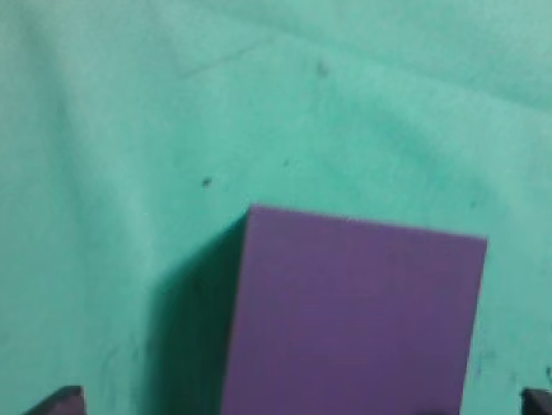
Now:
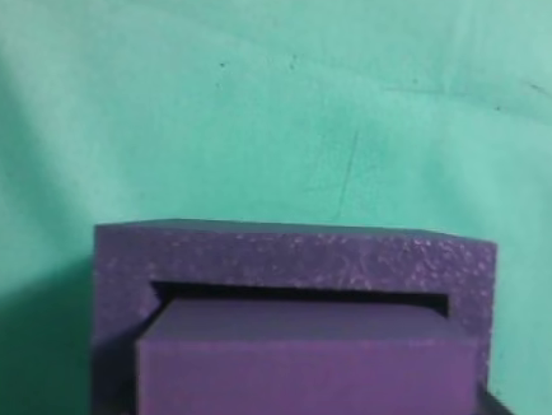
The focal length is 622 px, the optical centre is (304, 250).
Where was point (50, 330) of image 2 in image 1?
out of view
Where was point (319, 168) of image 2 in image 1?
out of view
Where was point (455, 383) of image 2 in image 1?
moved
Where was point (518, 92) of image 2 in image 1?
out of view
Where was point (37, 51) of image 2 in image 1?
out of view
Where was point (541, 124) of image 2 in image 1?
out of view
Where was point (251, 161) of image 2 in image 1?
out of view
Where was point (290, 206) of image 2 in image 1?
out of view
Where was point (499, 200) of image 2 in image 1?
out of view
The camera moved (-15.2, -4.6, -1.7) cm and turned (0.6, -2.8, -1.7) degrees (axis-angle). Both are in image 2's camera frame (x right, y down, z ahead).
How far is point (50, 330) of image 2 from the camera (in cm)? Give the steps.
In image 1: out of view, so can't triangulate
Depth by eye ~ 21.1 cm
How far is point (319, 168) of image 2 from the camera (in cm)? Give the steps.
In image 1: out of view, so can't triangulate
Depth by eye ~ 20.6 cm
